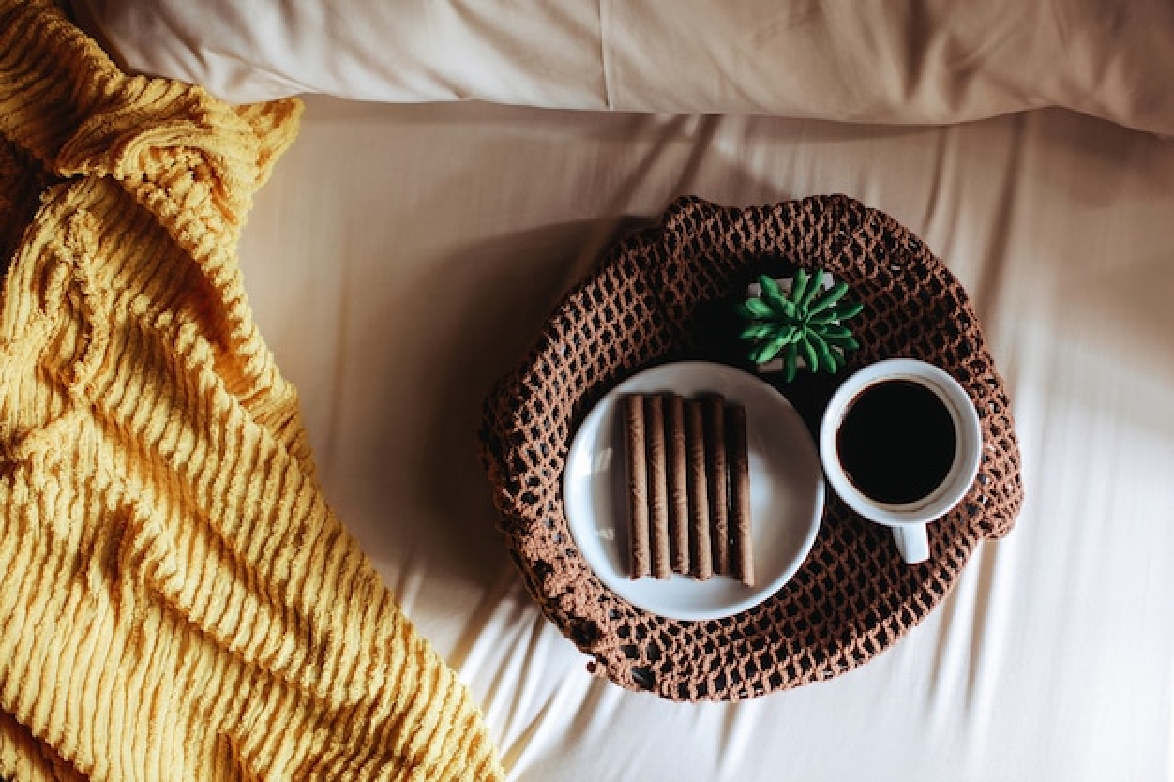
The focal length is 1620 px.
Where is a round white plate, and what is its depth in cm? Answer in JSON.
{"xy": [767, 494], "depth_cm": 101.9}
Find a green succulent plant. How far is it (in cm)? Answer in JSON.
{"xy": [799, 323], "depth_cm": 97.4}
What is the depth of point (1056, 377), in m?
1.062
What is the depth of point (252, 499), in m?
1.004
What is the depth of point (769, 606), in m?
1.014
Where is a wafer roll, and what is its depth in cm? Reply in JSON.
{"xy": [739, 496], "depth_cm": 100.0}
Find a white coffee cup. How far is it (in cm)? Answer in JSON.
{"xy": [901, 447], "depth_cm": 97.6}
